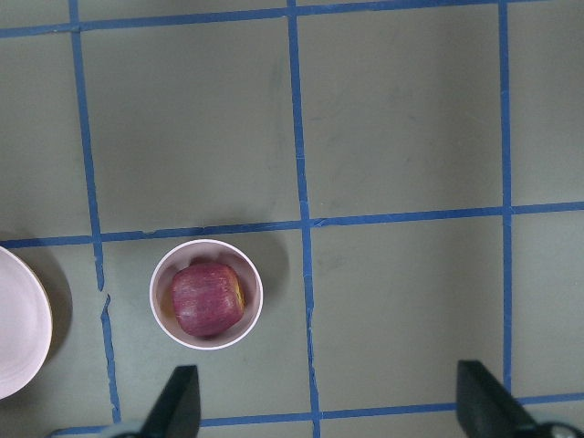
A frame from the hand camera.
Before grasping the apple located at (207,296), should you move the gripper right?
nope
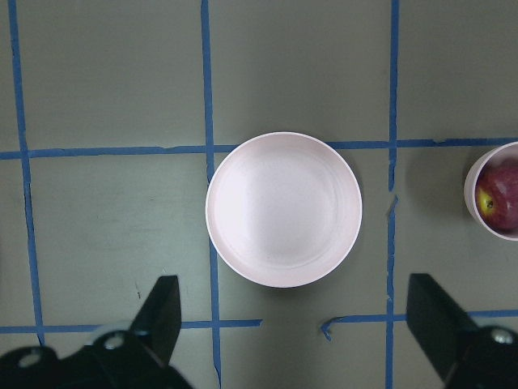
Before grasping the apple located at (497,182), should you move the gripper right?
yep
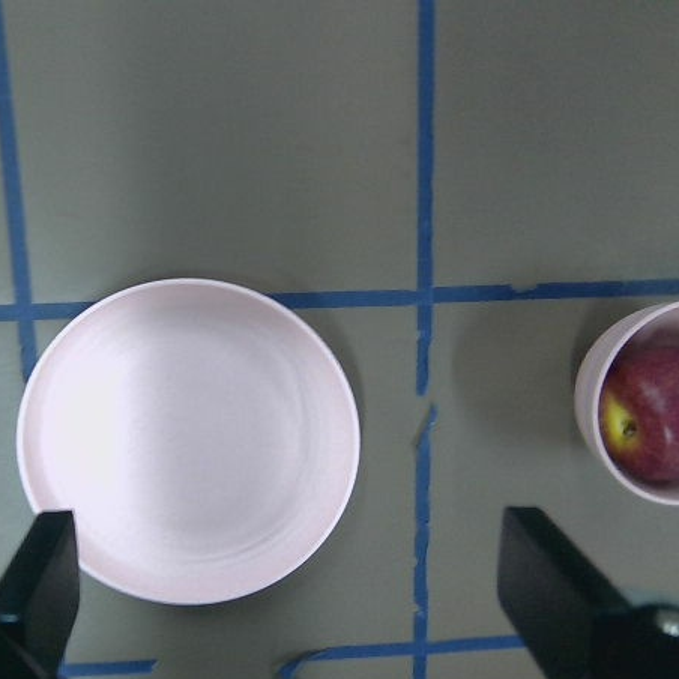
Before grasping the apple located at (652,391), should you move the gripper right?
yep
